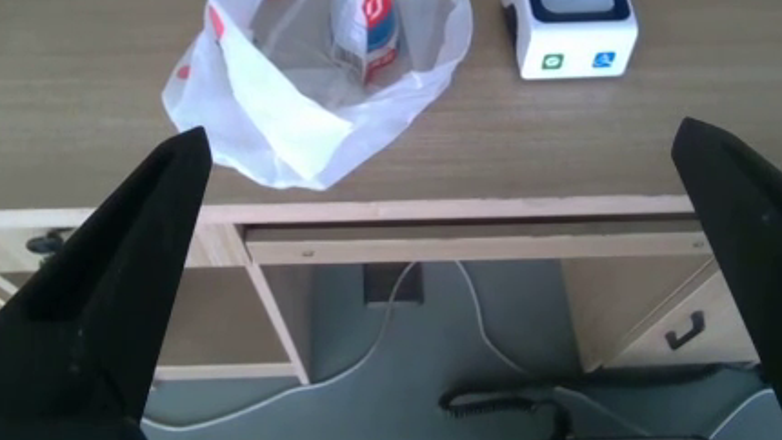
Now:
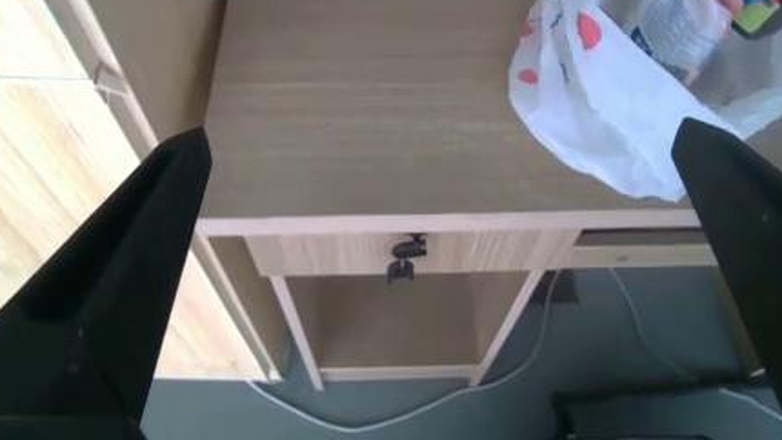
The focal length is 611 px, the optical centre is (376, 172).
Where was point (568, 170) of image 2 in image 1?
[215, 167]
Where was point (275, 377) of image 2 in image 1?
hidden
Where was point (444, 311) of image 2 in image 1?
hidden
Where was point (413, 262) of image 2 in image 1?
hidden
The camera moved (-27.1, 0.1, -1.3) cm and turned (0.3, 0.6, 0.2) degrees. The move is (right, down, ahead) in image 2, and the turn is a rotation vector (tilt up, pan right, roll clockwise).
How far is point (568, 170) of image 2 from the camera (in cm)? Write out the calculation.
Match in image 1: (215, 167)
Lens distortion: small
Without the rotation = (215, 167) rotated by (-0.3, -0.6, -0.2) degrees = (208, 171)
Disparity in x = 208 − 568 = -360 px
Pixels from centre = 208 − 376 = -168 px
Depth = (focal length × move right − pixels from centre × move ahead) ÷ disparity = (611 × (-27.1) − (-168) × (-1.3)) ÷ (-360) = (-16558.1 − 218.4) ÷ (-360) = -16776.5 ÷ (-360) = 46.6 cm
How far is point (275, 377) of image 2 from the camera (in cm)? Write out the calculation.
Match in image 1: hidden, so can't triangulate
Depth by eye ≈ 96.6 cm
